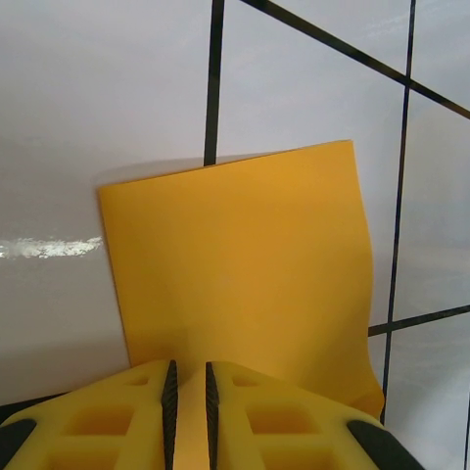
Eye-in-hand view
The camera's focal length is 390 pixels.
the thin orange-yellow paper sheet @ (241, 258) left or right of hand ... Right.
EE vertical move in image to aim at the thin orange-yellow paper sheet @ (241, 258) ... Up.
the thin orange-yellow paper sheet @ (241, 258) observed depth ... 4.2 inches.
